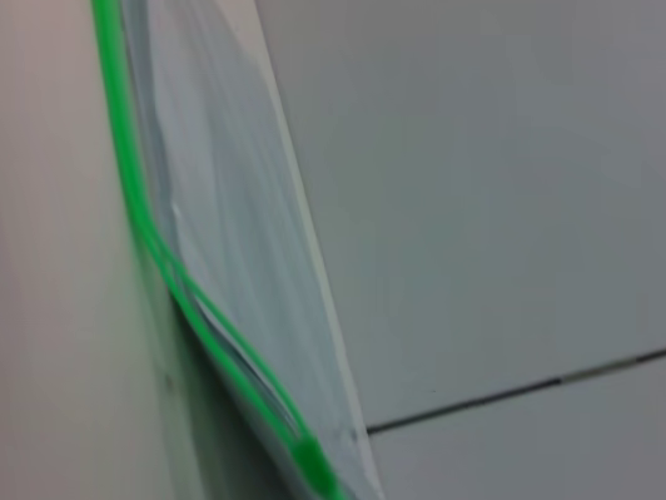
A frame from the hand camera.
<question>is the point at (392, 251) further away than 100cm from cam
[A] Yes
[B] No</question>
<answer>B</answer>
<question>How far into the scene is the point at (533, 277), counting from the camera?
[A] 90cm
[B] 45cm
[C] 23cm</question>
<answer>B</answer>
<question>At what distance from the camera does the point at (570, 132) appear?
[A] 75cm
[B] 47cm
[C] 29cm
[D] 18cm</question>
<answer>B</answer>
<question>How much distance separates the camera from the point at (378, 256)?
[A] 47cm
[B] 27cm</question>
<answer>A</answer>
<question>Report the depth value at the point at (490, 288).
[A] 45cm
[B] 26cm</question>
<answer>A</answer>
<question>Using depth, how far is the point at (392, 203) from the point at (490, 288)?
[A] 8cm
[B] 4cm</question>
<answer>A</answer>
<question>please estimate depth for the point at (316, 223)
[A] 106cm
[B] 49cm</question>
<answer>B</answer>
